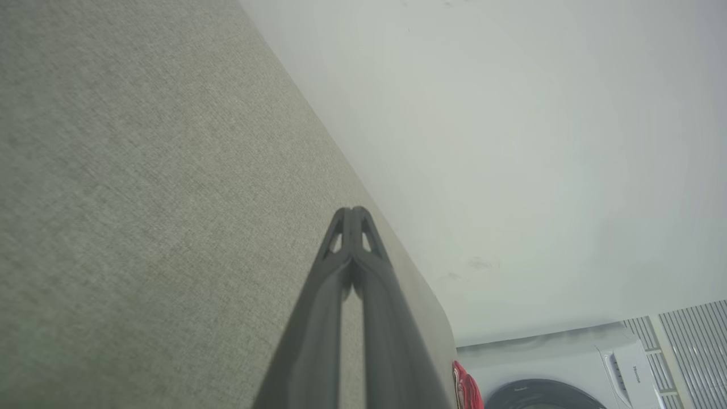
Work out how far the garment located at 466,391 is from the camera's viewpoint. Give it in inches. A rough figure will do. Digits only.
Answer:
21
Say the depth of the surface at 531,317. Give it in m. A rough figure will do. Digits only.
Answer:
1.07
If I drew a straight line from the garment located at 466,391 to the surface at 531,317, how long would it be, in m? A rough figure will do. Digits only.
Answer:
0.70
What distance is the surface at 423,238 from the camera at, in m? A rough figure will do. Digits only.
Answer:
0.85
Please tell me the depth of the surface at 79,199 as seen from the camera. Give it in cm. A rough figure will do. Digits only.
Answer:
13
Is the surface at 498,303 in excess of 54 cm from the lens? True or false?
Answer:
True
